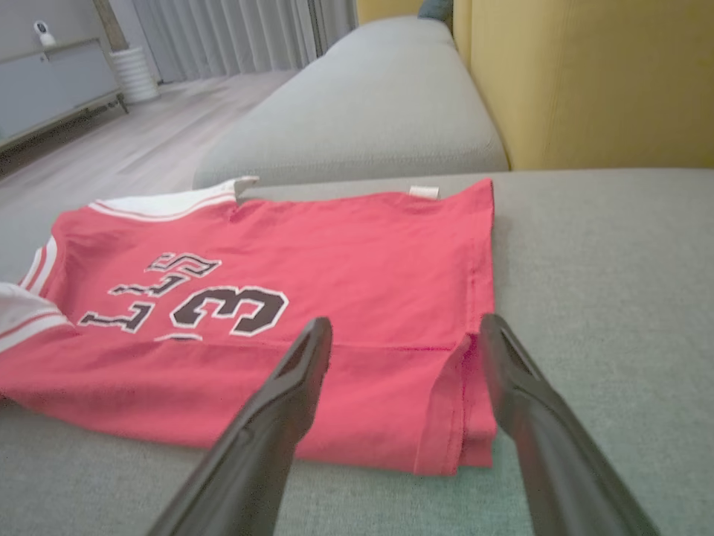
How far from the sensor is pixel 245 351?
223mm

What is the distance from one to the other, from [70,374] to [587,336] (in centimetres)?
30.7

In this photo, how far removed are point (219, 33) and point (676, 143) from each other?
13.122ft

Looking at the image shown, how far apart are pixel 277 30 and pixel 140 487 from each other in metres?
3.948

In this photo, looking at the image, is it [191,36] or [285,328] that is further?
[191,36]

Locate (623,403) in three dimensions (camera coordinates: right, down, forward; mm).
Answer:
(136, 69, 166)

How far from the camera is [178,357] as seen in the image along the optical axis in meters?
0.226

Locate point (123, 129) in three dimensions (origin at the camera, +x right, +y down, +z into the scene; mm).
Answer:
(-1473, -869, 2532)

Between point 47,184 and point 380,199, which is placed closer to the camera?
point 380,199

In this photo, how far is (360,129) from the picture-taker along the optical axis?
65.0 centimetres

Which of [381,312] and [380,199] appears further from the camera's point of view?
[380,199]

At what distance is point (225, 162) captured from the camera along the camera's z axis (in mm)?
669

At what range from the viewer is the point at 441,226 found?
300 millimetres

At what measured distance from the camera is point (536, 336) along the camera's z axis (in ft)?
0.675

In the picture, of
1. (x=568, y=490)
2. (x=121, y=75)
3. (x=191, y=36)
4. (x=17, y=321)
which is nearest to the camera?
(x=568, y=490)

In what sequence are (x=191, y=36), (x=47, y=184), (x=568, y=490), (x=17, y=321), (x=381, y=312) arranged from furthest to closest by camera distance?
(x=191, y=36), (x=47, y=184), (x=17, y=321), (x=381, y=312), (x=568, y=490)

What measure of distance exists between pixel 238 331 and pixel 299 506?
0.387ft

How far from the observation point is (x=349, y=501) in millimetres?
160

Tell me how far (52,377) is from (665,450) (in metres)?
0.330

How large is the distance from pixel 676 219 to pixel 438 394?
277 millimetres

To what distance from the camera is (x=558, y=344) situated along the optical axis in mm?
199

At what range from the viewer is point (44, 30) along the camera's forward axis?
2.635 m

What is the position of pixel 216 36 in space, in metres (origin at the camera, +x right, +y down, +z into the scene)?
(-1.246, -2.075, 3.560)
